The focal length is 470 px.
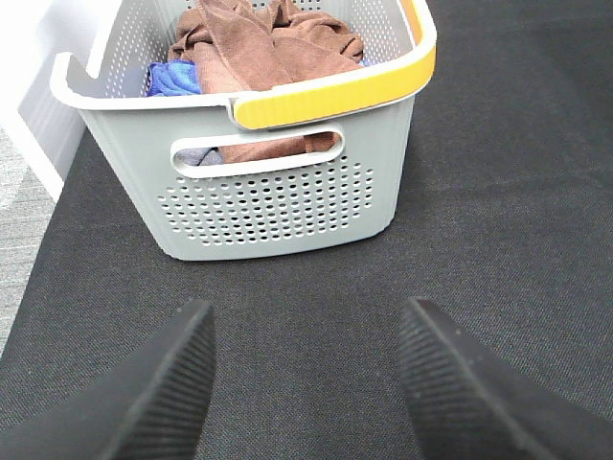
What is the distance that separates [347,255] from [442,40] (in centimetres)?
39.1

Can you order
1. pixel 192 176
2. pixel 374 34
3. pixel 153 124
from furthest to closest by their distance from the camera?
pixel 374 34 > pixel 192 176 > pixel 153 124

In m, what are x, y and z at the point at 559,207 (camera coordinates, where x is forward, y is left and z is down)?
(0.459, -0.245, -0.001)

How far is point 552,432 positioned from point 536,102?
57.7cm

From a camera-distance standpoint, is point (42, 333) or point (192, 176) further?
point (42, 333)

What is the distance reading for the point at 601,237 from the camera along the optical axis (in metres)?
0.433

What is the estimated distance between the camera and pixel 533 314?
1.275 ft

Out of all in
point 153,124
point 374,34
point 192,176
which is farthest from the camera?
point 374,34

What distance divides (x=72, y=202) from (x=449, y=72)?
0.480 metres

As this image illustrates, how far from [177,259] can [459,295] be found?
10.12 inches

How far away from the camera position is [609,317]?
38.2cm

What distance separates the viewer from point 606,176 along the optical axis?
18.92 inches

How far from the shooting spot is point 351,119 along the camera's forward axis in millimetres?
320

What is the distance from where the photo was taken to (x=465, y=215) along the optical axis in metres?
0.461

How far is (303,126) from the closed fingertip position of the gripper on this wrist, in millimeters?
210

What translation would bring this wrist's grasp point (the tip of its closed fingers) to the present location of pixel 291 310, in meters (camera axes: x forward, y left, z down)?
(0.284, 0.011, 0.056)

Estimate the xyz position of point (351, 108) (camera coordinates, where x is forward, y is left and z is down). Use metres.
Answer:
(0.305, -0.030, -0.065)

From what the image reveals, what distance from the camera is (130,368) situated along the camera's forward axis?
0.276ft

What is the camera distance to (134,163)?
0.336 metres

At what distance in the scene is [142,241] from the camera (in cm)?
46.5

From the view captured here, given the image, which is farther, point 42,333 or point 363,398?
point 42,333

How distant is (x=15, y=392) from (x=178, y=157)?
8.90 inches

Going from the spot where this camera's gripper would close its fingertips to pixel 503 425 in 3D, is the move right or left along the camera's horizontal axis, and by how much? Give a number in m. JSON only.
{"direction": "right", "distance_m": 0.029}

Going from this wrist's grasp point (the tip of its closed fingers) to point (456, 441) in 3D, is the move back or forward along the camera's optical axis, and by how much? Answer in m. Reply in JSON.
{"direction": "back", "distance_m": 0.031}

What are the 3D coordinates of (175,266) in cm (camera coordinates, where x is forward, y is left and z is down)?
(44.3, 12.1, 5.4)

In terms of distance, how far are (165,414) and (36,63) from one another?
0.614m

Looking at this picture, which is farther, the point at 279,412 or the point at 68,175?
the point at 68,175
